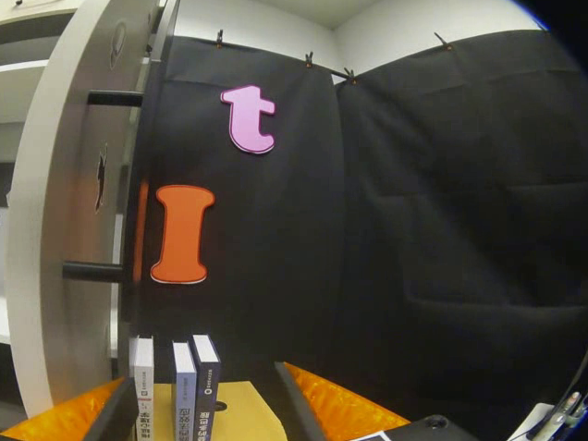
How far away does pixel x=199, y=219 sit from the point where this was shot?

roughly 850 millimeters

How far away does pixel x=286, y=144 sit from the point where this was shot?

roughly 1031 millimeters

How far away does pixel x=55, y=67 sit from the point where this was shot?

roughly 84 millimeters

